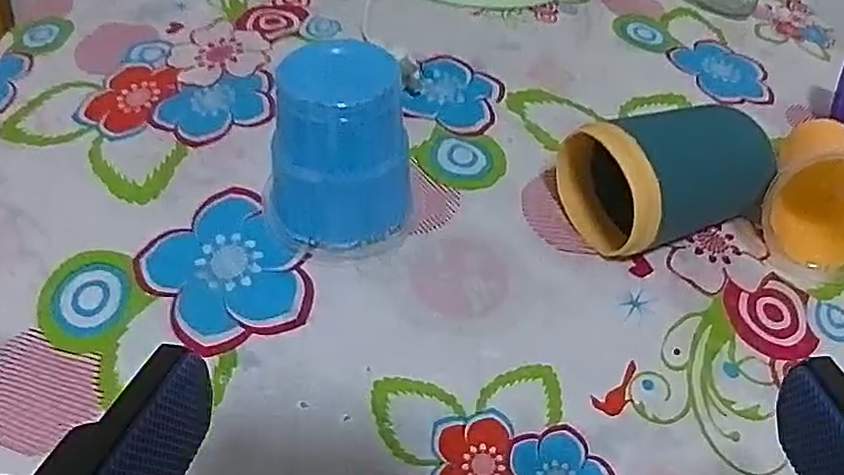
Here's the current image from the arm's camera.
If the arm must stay on the far side of the orange cup seen at (828,196) from the blue cup seen at (339,148), which side of the orange cup seen at (828,196) should it be on, left or right?
right
Which should a helper touch first if told to work through the objects from left to right in this photo, the orange cup seen at (828,196) or the blue cup seen at (339,148)?
the blue cup
